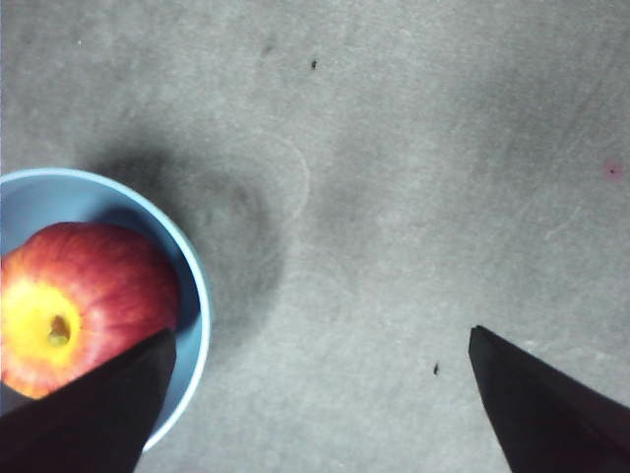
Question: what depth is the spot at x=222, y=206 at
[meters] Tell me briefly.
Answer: Estimated at 0.226 meters.

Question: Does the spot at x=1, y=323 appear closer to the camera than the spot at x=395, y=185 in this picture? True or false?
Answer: true

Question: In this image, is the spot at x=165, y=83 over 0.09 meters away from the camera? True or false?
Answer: true

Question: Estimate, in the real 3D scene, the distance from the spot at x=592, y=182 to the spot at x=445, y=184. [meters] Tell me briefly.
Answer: My estimate is 0.073 meters.

